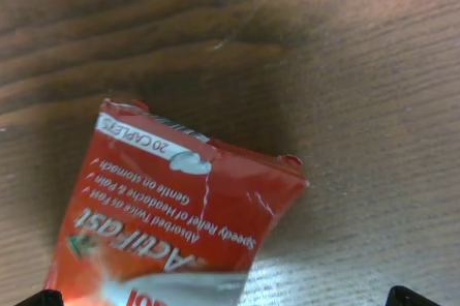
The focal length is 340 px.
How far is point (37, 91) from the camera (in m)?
0.141
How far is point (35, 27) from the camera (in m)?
0.137
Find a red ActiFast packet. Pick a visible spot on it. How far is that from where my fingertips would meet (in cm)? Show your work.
Where the fingertips would meet: at (213, 305), depth ≈ 9.5 cm
Red ActiFast packet: at (183, 197), depth ≈ 10.2 cm
Ahead = object depth - fingertip depth = 10.2 - 9.5 = 0.7 cm
Right of the fingertips ≈ -0.9 cm
Down from the fingertips ≈ -3.0 cm
Total distance = sqrt(ahead^2 + right^2 + down^2) = sqrt(0.7^2 + (-0.9)^2 + (-3.0)^2) = 3.2 cm
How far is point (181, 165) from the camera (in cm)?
10.2
